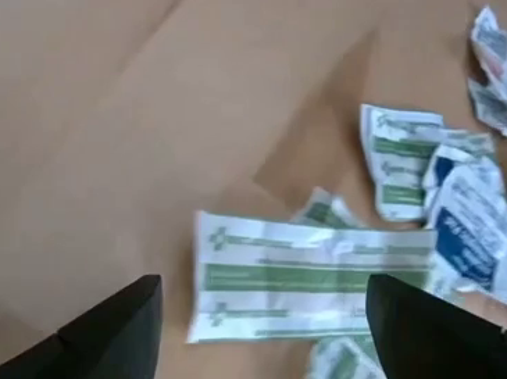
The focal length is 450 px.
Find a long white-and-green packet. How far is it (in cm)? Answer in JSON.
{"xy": [311, 276], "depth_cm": 14.3}
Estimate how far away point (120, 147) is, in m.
0.126
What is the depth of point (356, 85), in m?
0.188
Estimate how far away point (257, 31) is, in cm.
16.8
